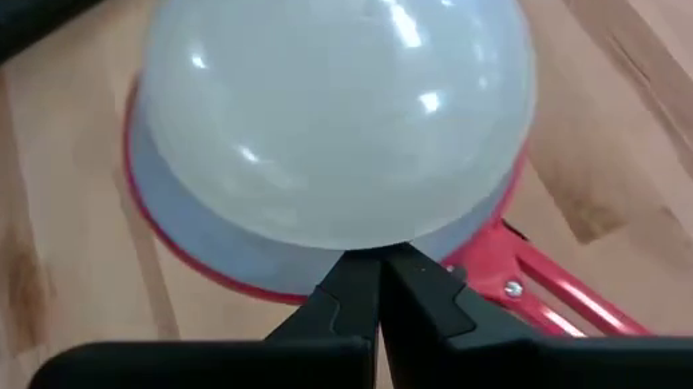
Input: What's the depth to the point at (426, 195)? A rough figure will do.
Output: Depth: 0.10 metres.
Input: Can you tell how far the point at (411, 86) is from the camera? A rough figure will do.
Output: That's 0.10 metres.
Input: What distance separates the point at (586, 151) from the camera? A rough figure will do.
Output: That's 0.23 metres.
